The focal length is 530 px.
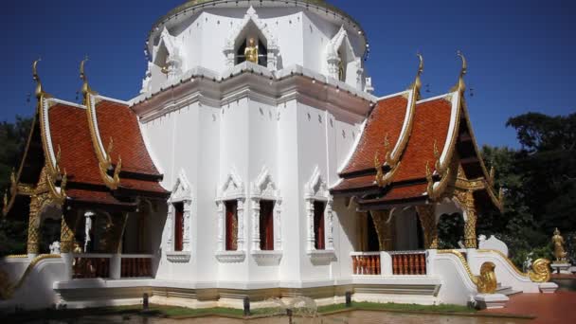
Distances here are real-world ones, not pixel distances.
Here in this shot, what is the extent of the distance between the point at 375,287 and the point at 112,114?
8.04 m

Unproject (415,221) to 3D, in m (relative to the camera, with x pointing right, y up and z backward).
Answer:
(3.55, -1.65, -14.84)

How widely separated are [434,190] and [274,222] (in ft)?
11.6

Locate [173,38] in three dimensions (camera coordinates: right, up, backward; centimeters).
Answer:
(-315, 341, -1470)

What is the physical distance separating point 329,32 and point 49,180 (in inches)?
321

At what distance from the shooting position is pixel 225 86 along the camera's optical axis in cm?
1262

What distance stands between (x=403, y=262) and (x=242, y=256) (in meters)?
3.66

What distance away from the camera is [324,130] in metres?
13.0

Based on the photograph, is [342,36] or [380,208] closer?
[380,208]

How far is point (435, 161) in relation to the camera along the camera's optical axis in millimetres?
11820

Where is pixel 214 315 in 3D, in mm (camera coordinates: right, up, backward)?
(-1458, -3057, -10586)

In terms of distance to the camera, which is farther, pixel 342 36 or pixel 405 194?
pixel 342 36

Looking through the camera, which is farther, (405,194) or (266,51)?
(266,51)

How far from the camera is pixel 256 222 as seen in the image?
11594 millimetres

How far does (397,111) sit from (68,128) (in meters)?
8.33

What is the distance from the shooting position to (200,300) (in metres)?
11.5

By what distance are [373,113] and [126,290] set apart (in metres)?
7.79

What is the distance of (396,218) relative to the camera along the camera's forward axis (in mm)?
13914

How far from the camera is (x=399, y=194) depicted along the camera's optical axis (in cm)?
1179

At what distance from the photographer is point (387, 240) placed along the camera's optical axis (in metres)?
12.5

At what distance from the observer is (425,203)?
11227 mm
